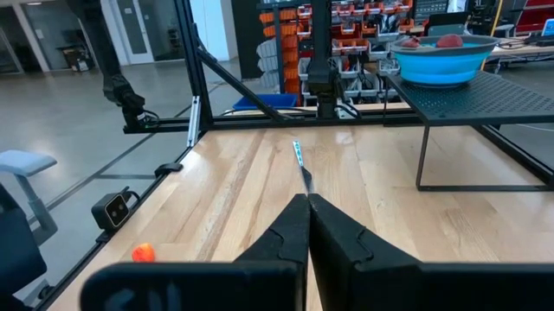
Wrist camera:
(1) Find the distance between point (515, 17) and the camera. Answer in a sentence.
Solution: The camera is 315.9 centimeters from point (515, 17).
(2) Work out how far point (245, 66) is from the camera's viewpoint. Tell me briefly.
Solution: 449.6 centimeters, roughly.
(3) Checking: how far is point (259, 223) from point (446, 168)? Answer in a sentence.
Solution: I'd say 38.1 centimeters.
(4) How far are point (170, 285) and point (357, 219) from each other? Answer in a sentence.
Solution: That's roughly 43.6 centimeters.
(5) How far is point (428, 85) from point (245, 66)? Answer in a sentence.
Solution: That's roughly 422.7 centimeters.
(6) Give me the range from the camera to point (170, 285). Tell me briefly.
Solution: 3.4 centimeters.
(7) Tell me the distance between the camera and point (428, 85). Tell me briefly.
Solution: 56.1 centimeters, roughly.
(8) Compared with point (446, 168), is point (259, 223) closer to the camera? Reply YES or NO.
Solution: YES
